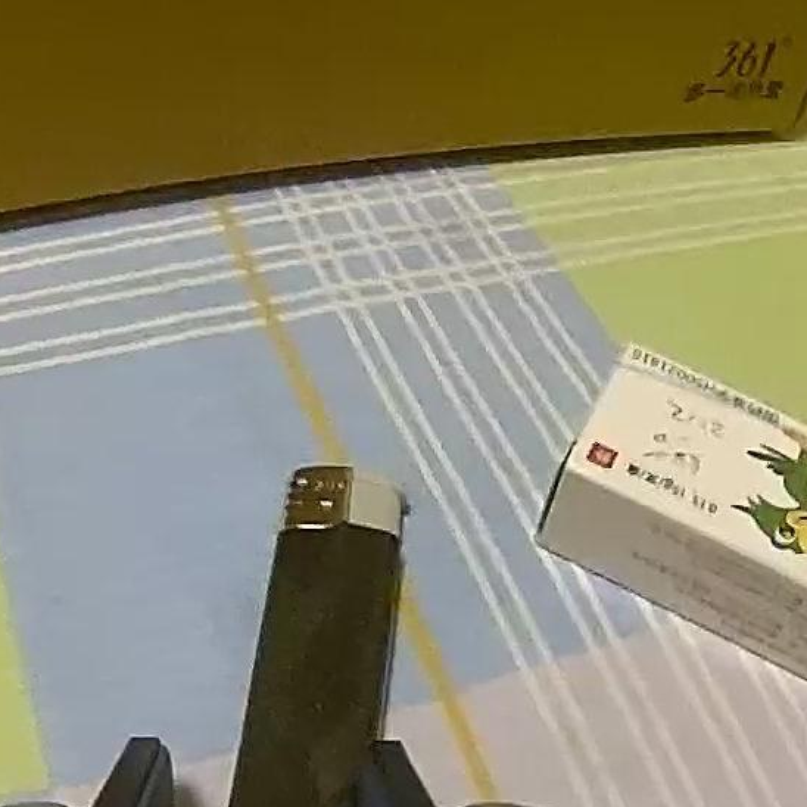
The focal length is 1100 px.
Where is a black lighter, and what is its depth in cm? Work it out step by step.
Pixel: (329, 622)
Opposite edges: (253, 670), (386, 688)
Size in pixels = √((386 - 253)² + (688 - 670)²) = 134 px
Actual size ≈ 2.2 cm
Distance from the camera = focal length · actual size / size in pixels = 1100 · 2.2 / 134 = 18.1 cm
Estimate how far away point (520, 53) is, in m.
0.262
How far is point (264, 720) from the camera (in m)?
0.175
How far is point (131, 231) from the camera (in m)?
0.268
